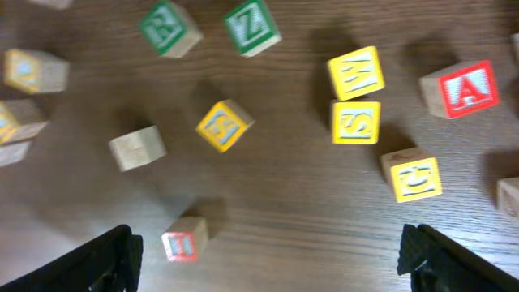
I'd like to know the width of the yellow cube located at [355, 72]. Report lengths in mm.

32

The green-edged cube located at [168, 27] and the yellow cube located at [355, 72]: distance (mm)?

142

Checking: how far is the green-edged cube located at [168, 27] from my camera right now (mm)?

199

